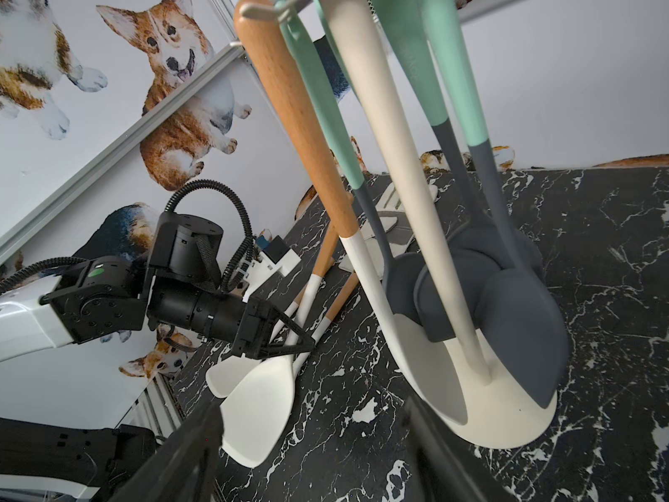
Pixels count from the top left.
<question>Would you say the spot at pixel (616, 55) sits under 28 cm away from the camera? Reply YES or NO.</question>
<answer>NO</answer>
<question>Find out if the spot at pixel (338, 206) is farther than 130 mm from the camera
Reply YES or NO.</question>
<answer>YES</answer>
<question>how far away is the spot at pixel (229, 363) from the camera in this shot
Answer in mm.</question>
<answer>550 mm</answer>
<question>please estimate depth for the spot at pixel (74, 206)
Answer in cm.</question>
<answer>54.8 cm</answer>
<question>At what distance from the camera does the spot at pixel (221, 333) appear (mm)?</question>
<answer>312 mm</answer>
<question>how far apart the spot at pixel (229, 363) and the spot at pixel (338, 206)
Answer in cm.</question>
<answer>49.7 cm</answer>
